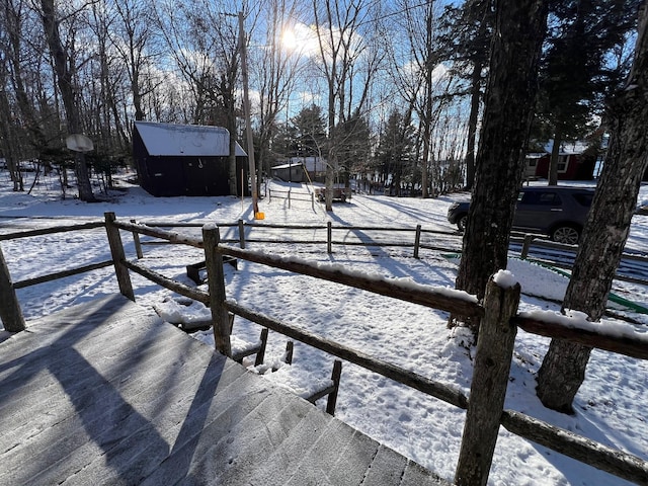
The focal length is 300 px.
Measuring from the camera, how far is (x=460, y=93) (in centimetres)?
2166

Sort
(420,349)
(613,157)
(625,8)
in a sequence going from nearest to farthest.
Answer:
1. (613,157)
2. (420,349)
3. (625,8)

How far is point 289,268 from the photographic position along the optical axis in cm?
202

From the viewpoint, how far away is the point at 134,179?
90.3 ft

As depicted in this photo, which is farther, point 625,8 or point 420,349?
point 625,8

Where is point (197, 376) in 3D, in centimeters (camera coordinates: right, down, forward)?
(-99, 105, 236)

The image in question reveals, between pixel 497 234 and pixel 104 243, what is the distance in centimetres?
984

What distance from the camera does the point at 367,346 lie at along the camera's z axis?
4.34 metres

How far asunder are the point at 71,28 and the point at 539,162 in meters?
44.0

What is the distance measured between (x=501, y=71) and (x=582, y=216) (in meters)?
7.97

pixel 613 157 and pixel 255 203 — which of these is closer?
pixel 613 157

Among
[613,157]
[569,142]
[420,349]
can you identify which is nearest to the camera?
[613,157]

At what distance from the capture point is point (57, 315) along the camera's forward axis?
337cm

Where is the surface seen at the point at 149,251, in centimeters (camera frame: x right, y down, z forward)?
(-491, 24, 842)

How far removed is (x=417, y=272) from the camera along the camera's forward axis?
297 inches

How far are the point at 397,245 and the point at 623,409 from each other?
20.8 ft

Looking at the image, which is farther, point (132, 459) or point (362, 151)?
point (362, 151)

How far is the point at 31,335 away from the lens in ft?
9.73

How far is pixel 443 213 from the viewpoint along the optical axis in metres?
17.3

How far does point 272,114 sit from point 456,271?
17.1 metres

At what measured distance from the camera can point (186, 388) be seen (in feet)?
7.29

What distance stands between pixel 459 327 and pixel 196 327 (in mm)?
3756

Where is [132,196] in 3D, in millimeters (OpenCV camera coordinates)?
(-12192, -2927, 19031)
